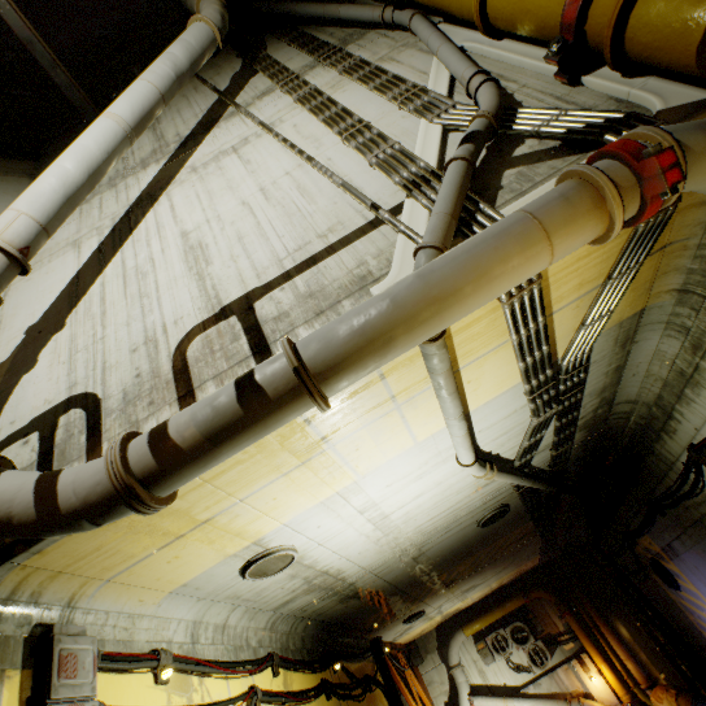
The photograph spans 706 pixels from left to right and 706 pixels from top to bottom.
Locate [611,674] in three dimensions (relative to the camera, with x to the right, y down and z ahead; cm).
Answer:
(905, 1125, 1434)

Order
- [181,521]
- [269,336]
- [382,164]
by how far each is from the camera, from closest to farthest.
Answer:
1. [269,336]
2. [181,521]
3. [382,164]

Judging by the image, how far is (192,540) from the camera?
4.78 m

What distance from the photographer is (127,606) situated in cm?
498

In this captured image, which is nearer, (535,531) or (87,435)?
(87,435)

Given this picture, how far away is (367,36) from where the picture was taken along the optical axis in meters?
7.94

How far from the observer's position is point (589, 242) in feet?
10.7

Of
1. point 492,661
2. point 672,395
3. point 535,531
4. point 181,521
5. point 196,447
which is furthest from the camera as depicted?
point 492,661

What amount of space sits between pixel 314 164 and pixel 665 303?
16.3 feet

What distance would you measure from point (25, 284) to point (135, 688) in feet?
19.8

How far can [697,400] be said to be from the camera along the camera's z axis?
6.19 m

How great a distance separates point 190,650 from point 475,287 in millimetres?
6257

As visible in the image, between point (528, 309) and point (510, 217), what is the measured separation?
53.3 inches

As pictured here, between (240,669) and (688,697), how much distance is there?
11.8 m

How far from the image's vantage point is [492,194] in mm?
4231

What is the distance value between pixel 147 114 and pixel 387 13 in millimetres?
4406

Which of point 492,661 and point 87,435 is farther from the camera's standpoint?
point 492,661

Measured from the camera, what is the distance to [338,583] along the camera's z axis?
805cm

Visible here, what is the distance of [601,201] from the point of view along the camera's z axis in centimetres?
302

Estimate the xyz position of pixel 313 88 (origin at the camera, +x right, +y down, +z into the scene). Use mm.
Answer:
(-663, -4391, 7016)

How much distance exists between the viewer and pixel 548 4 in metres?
4.67

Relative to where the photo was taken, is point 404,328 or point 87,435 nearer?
point 404,328

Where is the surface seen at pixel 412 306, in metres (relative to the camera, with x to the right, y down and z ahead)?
(0.42, -0.33, 2.99)
